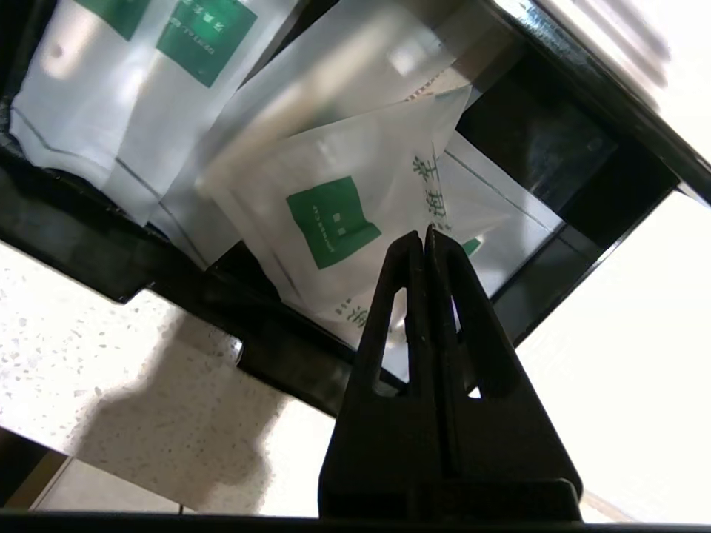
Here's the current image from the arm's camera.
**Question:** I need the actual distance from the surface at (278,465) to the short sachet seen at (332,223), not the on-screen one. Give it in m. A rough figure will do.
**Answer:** 0.16 meters

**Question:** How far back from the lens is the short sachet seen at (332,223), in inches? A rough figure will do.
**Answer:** Somewhere near 7 inches.

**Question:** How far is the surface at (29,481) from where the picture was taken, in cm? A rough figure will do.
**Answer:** 118 centimeters.

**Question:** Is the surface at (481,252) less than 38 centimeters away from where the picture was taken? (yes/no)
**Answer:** yes

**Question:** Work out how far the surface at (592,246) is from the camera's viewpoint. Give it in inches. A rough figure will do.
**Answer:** Depth: 7 inches.

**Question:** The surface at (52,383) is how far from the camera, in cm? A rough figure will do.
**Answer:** Somewhere near 24 centimeters.

